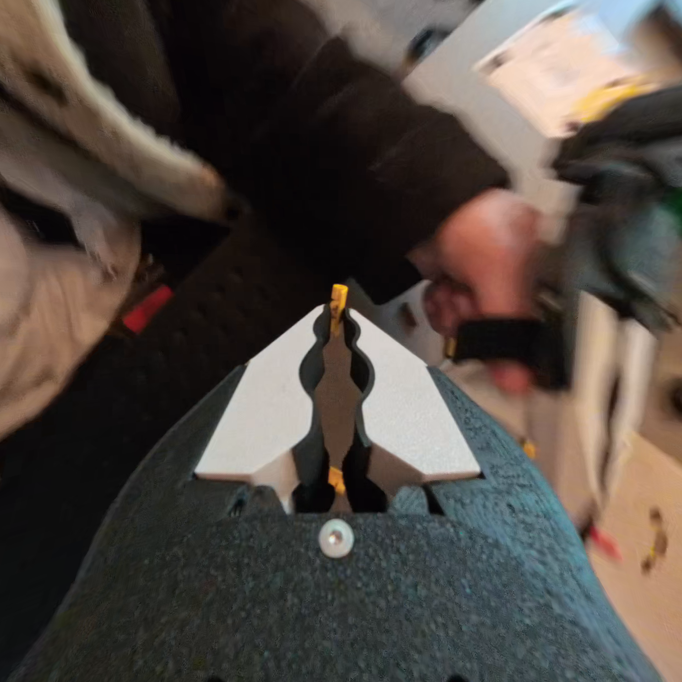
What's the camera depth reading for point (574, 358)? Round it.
4 inches
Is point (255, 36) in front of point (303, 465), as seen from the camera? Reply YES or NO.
NO
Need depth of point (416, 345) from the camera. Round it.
10 inches
